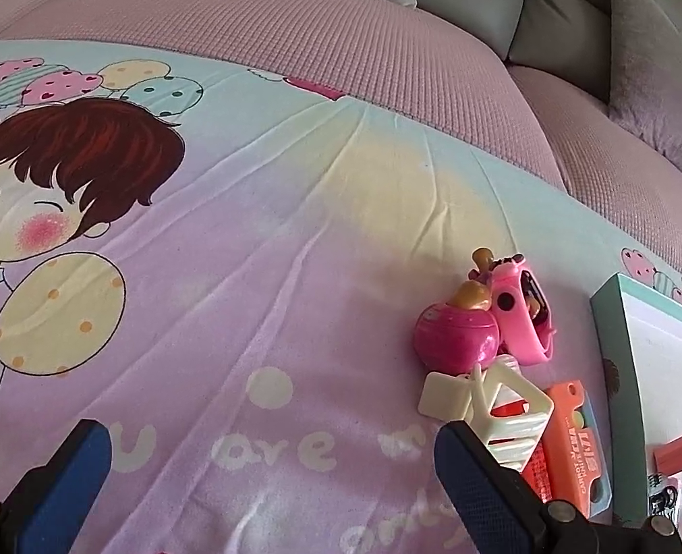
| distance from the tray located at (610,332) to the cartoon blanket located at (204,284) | 9.6 inches |
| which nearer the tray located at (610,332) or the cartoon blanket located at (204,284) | The cartoon blanket |
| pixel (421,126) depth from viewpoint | 13.0 inches |
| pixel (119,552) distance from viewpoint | 4.1 inches |
